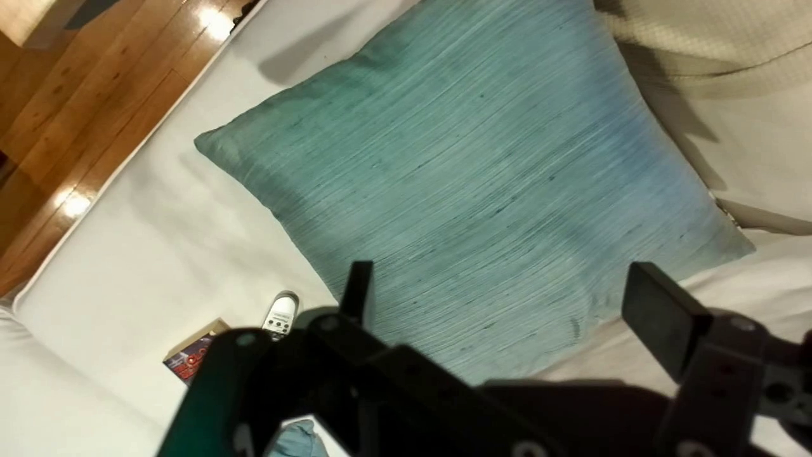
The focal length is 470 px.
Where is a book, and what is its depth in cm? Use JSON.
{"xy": [184, 357], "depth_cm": 72.0}
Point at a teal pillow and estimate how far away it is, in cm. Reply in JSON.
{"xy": [466, 159], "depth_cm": 35.6}
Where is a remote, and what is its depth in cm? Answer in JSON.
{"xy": [283, 303], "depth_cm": 70.6}
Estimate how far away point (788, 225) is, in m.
0.611
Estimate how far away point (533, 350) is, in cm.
39.1
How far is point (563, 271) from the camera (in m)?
0.364
